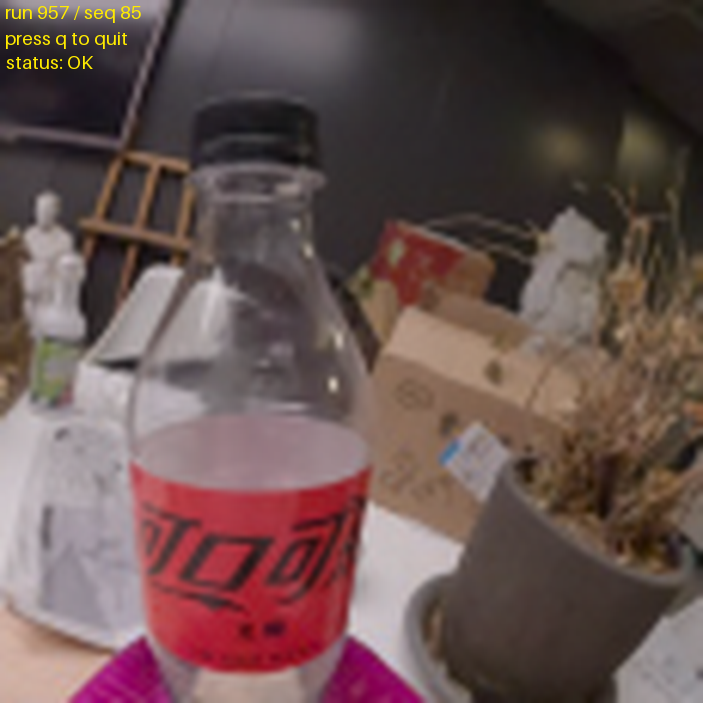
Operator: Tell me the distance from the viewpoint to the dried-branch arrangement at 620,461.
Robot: 399 millimeters.
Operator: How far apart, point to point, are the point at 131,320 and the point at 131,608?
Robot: 1397 millimeters.
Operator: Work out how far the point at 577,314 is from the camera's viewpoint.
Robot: 2035 millimeters.
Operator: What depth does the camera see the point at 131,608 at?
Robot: 378 millimeters.
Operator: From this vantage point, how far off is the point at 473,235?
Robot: 2440 millimeters.
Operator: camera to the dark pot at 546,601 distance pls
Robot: 367 millimeters.
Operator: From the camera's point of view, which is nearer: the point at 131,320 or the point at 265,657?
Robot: The point at 265,657.
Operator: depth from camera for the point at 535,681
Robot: 372 millimeters.
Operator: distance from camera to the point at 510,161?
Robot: 2366 millimeters.
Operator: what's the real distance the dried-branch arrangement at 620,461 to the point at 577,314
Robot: 1795 millimeters.
